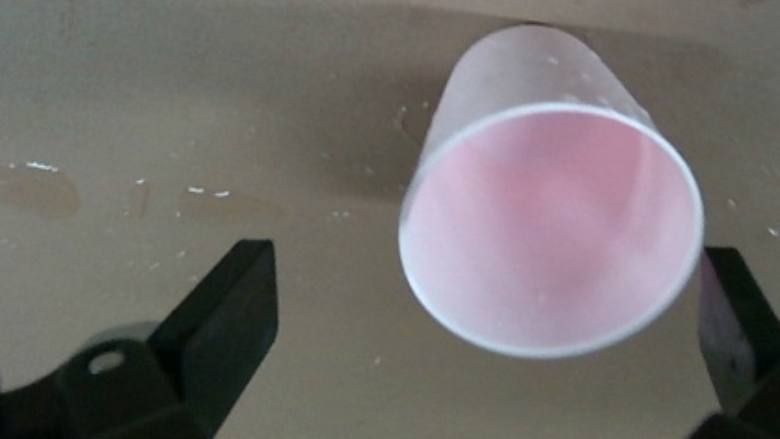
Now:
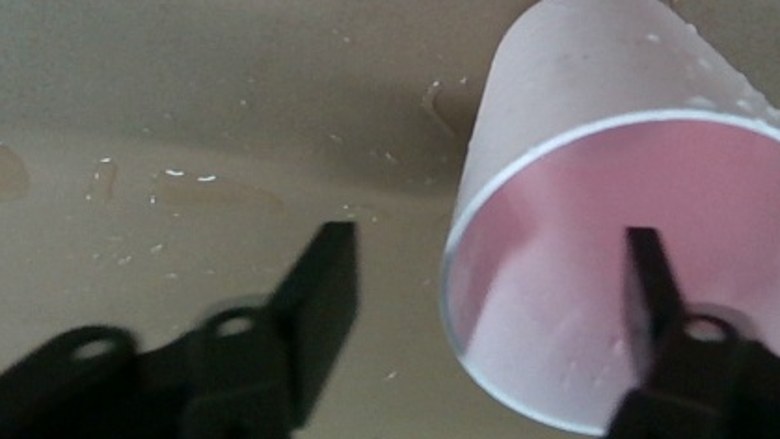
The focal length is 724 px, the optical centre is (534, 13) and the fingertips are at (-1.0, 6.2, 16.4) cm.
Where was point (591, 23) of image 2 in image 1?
[511, 52]
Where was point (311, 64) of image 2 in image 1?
[305, 96]
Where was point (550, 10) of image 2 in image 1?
[485, 45]
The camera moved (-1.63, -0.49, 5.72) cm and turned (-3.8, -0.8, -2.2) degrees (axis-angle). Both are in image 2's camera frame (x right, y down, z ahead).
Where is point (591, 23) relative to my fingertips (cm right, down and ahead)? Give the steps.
Match in image 1: (511, 52)
Lens distortion: small
Without the rotation = (511, 52) rotated by (3.8, 0.8, 2.2) degrees = (521, 3)
Shift in x = 521 - 591 = -70 px
Pixels from centre = 521 - 534 = -13 px
Depth = (focal length × move right - pixels from centre × move ahead) / shift = (724 × (-1.63) - (-13) × 5.72) / (-70) = (-1180.12 - (-74.36)) / (-70) = -1105.76 / (-70) = 15.8 cm
Right of the camera = (x - centre x) × depth / focal length = (591 - 534) × 15.8 / 724 = 1.2 cm
Down from the camera = (y - centre y) × depth / focal length = (23 - 13) × 15.8 / 724 = 0.2 cm
From the fingertips = (right, down, depth) - fingertips = (1.2, 0.2, 15.8) - (-1.0, 6.2, 16.4) = (2.2, -6.0, -0.6) cm
Between the fingers? no
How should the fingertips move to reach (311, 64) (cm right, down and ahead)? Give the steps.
Match in image 1: (305, 96)
Lens distortion: small
Without the rotation = (305, 96) rotated by (3.8, 0.8, 2.2) degrees = (315, 39)
Shift in y = 39 - 64 = -25 px
Pixels from centre = 39 - 13 = 26 px
Depth = (focal length × move down - pixels from centre × move ahead) / shift = (724 × (-0.49) - 26 × 5.72) / (-25) = (-354.76 - 148.72) / (-25) = -503.48 / (-25) = 20.1 cm
Right of the camera = (x - centre x) × depth / focal length = (311 - 534) × 20.1 / 724 = -6.2 cm
Down from the camera = (y - centre y) × depth / focal length = (64 - 13) × 20.1 / 724 = 1.4 cm
From the fingertips = (right, down, depth) - fingertips = (-6.2, 1.4, 20.1) - (-1.0, 6.2, 16.4) = (-5.2, -4.8, 3.7) cm
Between the fingers? no
